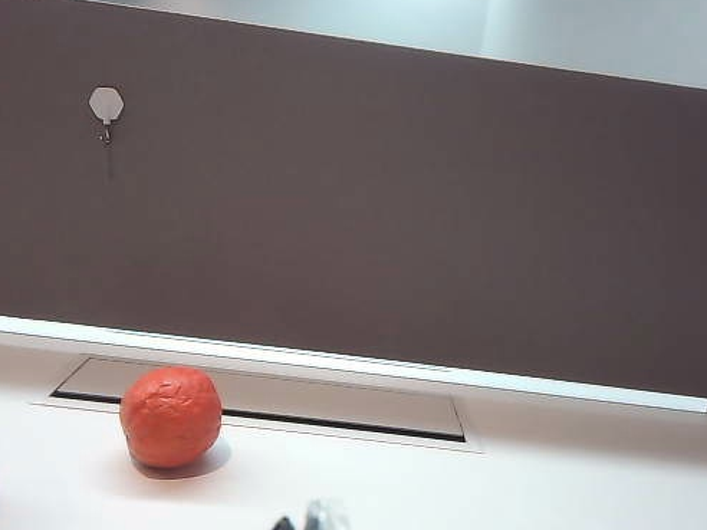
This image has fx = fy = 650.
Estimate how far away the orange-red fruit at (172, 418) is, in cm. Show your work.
True span ≈ 7.2 cm
Edges: (156, 369), (187, 463)
Span in pixels = √((187 − 156)² + (463 − 369)²) = 99 px
Depth = focal length × true span / span in pixels = 650 × 7.2 / 99 = 47.3 cm
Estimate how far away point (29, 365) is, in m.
0.620
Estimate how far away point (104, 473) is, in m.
0.468
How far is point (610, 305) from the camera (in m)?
0.685
